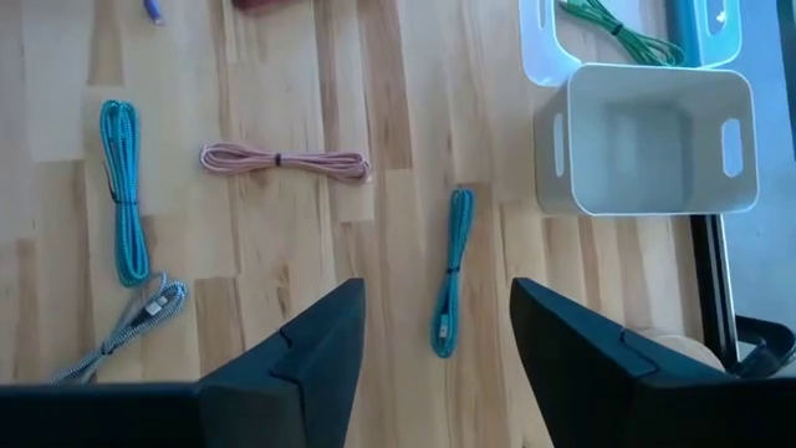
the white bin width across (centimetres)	20.7
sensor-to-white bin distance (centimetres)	45.5
